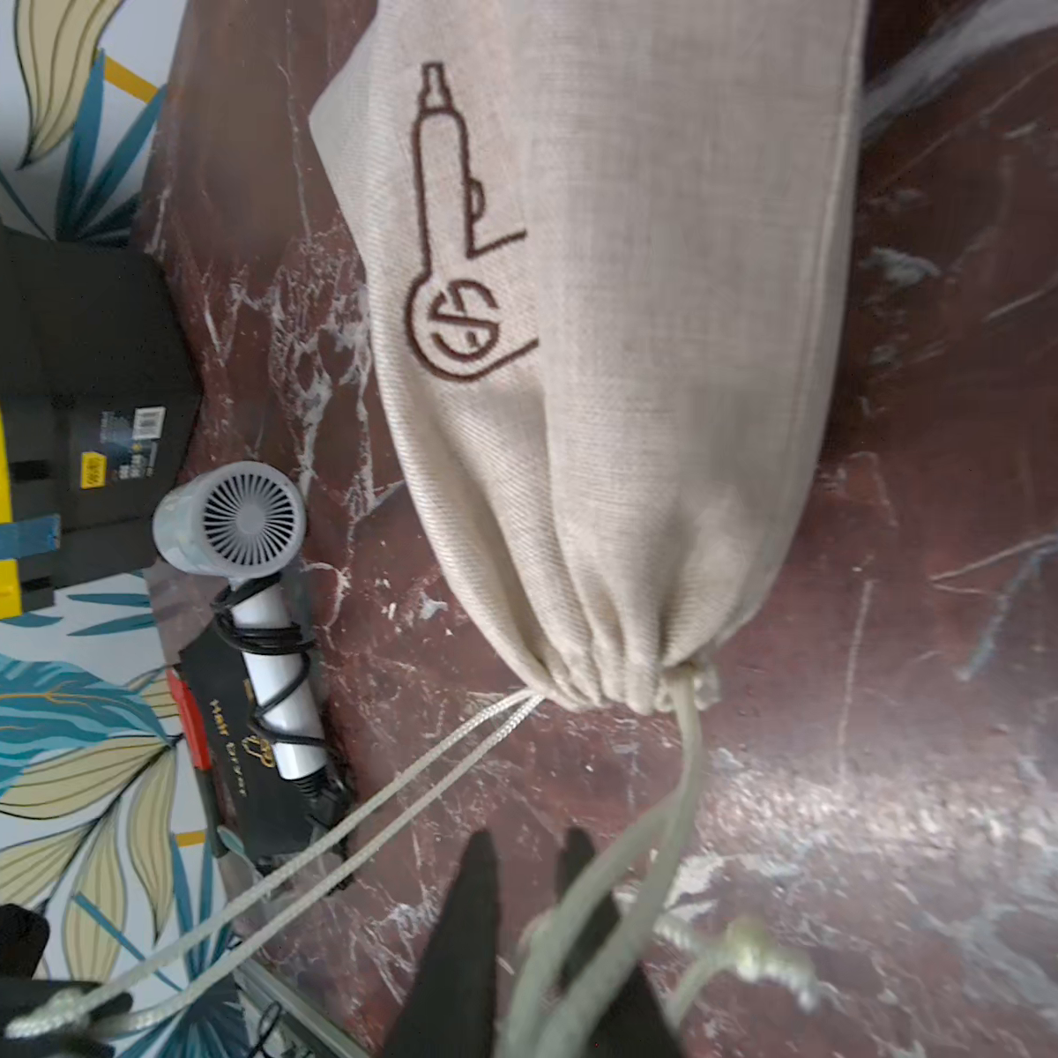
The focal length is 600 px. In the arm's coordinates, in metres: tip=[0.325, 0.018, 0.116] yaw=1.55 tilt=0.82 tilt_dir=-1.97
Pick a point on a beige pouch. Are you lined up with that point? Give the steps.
Beige pouch: pixel (607, 367)
Where the gripper would land if lowered vertically: (793, 657)
Gap right in the image ≈ -0.008 m
Gap up in the image ≈ 0.073 m
Image right, in the arm's axes = (cos(yaw), sin(yaw)) = (cos(1.55), sin(1.55)) = (0.021, 1.000)
Image up, in the arm's axes = (-sin(yaw), cos(yaw)) = (-1.000, 0.021)
Move = gap right × image right + gap up × image up = -0.008 × (0.021, 1.000) + 0.073 × (-1.000, 0.021) = (-0.073, -0.006) m
New position = tip + move = (0.325, 0.018) + (-0.073, -0.006) = (0.252, 0.012) m
Distance to move = √((-0.073)² + (-0.006)²) = 0.073 m
Lined up (within 0.02 m)? 0.073 ≥ 0.02, so no
